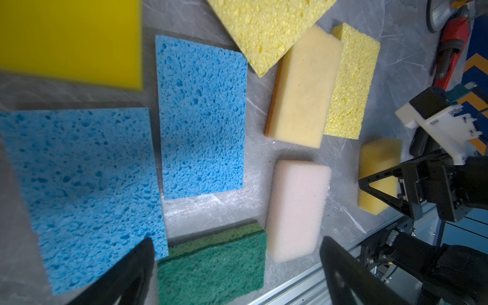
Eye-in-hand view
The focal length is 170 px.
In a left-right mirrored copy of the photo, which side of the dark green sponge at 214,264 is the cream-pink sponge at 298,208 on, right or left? Left
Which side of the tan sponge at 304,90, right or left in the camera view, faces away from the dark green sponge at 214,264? Right
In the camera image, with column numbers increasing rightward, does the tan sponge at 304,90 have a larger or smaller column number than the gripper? Larger
